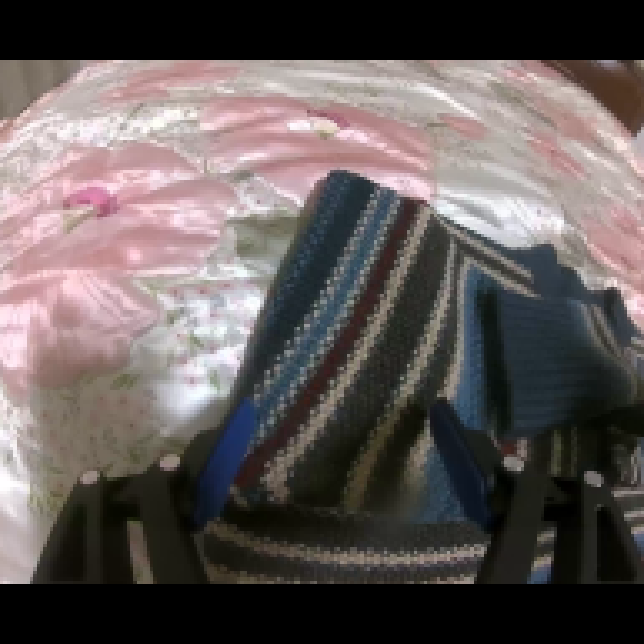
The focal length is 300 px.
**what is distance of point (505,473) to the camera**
6.4 centimetres

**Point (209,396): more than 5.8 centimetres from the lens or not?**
yep

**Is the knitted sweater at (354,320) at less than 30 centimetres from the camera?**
yep

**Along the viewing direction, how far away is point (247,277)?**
14.8 centimetres

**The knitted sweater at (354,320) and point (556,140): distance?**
63.4 centimetres

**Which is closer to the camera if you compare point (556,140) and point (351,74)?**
point (351,74)

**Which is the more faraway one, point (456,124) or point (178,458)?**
point (456,124)

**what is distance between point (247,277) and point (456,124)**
32.8 centimetres

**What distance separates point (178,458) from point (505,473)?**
9.3 centimetres

